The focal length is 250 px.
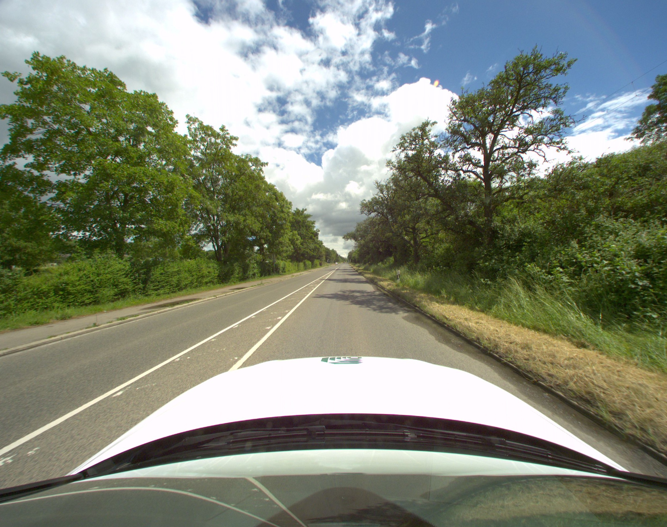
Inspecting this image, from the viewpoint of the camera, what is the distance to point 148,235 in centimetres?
1277

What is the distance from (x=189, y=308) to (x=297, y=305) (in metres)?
4.47

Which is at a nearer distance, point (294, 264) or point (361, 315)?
point (361, 315)

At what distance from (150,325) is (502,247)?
1300 centimetres

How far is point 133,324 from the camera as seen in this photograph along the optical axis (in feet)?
24.3

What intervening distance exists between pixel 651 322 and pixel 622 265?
1.22 metres

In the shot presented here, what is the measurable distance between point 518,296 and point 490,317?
1382 millimetres

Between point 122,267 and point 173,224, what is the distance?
316 cm

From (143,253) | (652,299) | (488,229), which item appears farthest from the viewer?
(143,253)

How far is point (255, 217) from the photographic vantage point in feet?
87.1

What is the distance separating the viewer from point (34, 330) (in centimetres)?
676

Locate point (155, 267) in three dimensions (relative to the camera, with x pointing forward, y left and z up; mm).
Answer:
(13953, 10199, -316)

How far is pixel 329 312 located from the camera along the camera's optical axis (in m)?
7.90

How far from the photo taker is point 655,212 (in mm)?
6622

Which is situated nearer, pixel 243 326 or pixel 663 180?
pixel 243 326

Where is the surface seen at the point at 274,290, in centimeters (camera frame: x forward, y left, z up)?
(1505, 383, -171)

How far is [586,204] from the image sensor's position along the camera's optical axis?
7787 mm

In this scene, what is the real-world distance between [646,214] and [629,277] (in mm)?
3721

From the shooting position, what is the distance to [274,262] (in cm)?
3519

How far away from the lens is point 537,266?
7953 millimetres

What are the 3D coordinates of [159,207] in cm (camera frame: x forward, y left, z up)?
(1341, 960, 290)

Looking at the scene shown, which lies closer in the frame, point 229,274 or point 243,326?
point 243,326

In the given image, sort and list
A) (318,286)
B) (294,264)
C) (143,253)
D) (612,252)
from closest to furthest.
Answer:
(612,252) → (143,253) → (318,286) → (294,264)
